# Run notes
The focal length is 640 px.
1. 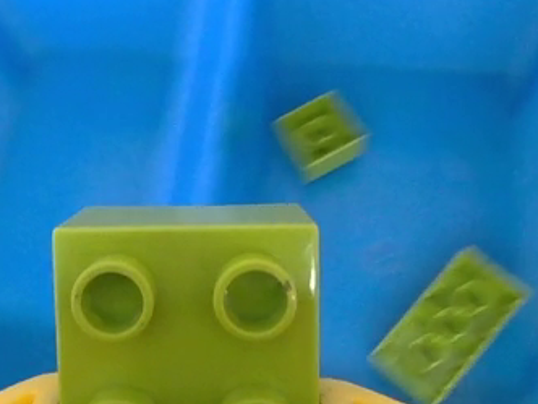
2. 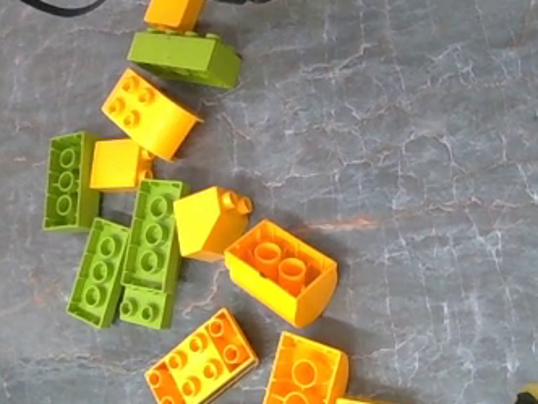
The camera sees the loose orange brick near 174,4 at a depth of 39.9 cm.
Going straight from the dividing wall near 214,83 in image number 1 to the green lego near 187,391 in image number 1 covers 17.3 cm.
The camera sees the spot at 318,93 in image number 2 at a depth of 35.7 cm.
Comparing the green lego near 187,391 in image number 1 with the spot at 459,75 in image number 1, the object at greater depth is the spot at 459,75 in image number 1.
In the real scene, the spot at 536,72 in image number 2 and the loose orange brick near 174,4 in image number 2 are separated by 21.8 cm, point to point.
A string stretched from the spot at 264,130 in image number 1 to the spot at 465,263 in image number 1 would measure 11.4 cm.
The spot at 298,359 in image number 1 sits 7.5 cm from the camera.
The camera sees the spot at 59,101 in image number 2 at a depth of 45.6 cm.
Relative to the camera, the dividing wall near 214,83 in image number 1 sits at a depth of 23.3 cm.
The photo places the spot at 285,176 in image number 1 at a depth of 33.4 cm.
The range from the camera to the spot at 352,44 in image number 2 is 35.3 cm.
